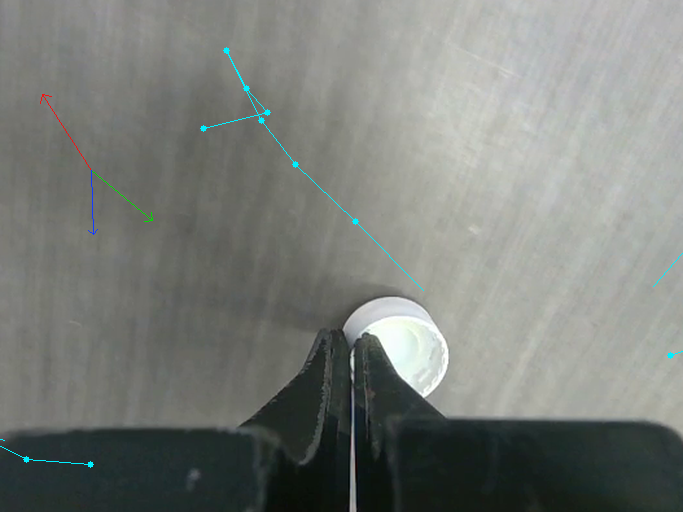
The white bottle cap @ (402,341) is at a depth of 153 mm.
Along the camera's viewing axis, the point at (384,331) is 150 mm out.
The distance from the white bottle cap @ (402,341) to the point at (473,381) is 30 mm.
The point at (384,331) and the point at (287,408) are 66 mm apart.
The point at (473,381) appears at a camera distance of 162 mm.
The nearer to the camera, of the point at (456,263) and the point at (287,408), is the point at (287,408).
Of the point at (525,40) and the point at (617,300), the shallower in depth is the point at (525,40).
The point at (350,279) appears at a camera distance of 148 mm.
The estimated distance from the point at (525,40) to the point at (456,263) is 60 mm.
